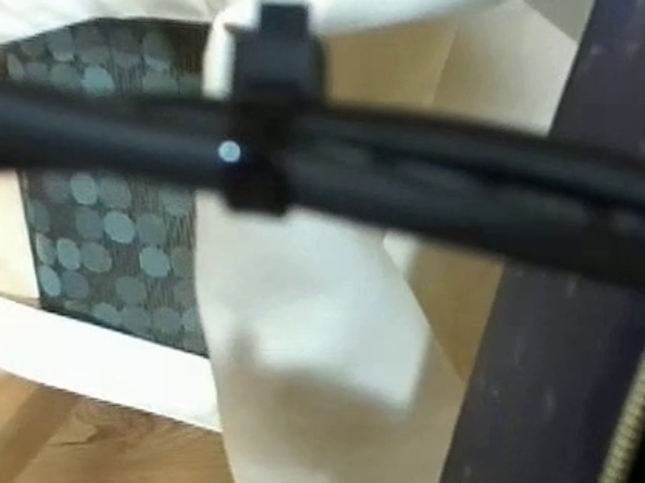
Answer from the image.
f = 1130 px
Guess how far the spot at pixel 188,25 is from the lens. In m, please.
That's 0.469 meters.

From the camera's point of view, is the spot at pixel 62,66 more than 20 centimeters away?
yes

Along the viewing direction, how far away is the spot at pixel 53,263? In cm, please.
It's about 54.4 centimeters away.

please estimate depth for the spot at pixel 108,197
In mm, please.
Somewhere near 516 millimeters.

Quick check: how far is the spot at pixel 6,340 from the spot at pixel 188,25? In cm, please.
Estimated: 17.9 centimeters.

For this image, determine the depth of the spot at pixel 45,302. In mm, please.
Depth: 555 millimeters.

